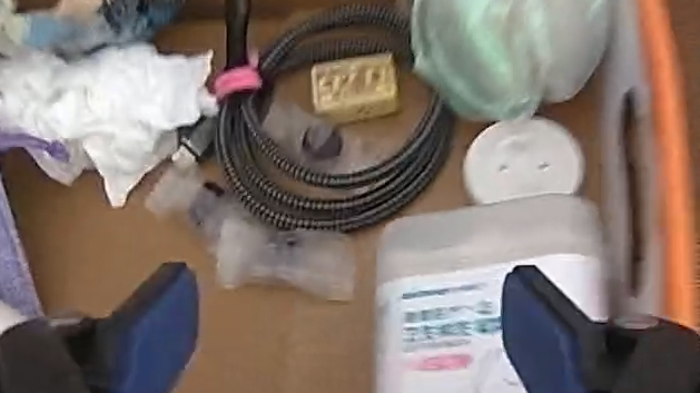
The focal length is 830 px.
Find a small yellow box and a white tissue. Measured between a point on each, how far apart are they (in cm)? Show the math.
Small yellow box: pixel (352, 89), depth ≈ 30.5 cm
White tissue: pixel (117, 105), depth ≈ 30.3 cm
Difference across the image ≈ 8.8 cm
Depth difference = 30.5 - 30.3 = 0.2 cm
Straight-line distance = √(difference across the image² + depth difference²) = √(8.8² + 0.2²) = 8.8 cm
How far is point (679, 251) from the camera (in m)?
0.187
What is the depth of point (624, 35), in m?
0.249
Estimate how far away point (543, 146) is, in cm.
27.9
